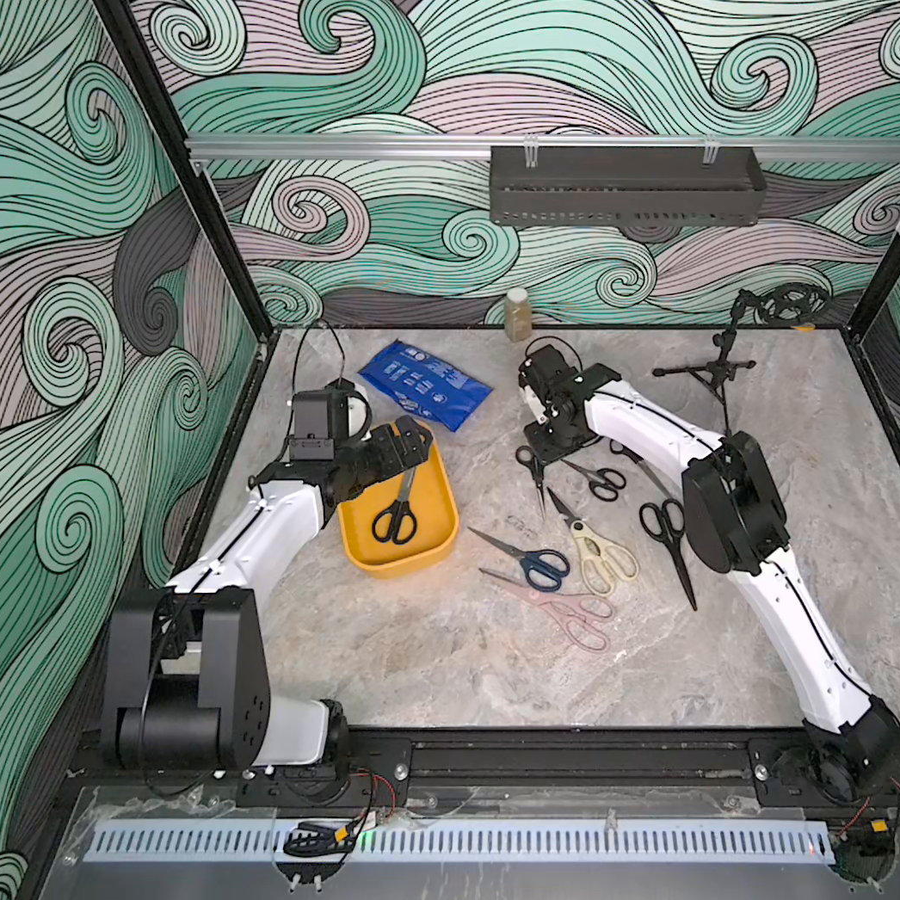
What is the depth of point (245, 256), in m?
1.16
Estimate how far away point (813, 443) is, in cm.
106.8
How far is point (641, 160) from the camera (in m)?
0.97
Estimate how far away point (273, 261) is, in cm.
117.0
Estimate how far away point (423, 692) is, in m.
0.81
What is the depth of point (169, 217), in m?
0.97
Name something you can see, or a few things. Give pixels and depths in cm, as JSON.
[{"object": "black mini tripod", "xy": [718, 371], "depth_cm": 107.6}, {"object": "cream kitchen shears", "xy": [601, 560], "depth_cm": 92.0}, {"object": "small beige bottle", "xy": [520, 313], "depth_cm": 115.9}, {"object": "blue handled scissors", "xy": [544, 569], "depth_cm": 91.1}, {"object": "pink handled scissors", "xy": [582, 615], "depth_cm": 87.1}, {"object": "white perforated cable duct", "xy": [132, 841], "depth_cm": 70.5}]
